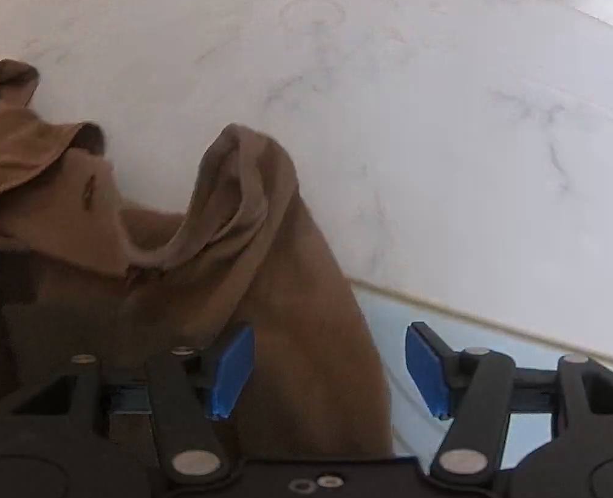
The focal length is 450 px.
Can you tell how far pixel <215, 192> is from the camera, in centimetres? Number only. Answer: 16.6
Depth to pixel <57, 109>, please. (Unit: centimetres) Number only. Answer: 25.7
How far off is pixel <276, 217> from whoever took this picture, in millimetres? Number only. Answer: 170
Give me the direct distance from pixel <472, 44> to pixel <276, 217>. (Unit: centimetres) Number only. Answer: 18.5
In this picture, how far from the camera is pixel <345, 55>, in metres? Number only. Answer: 0.253
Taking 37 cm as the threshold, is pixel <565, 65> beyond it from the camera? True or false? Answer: false
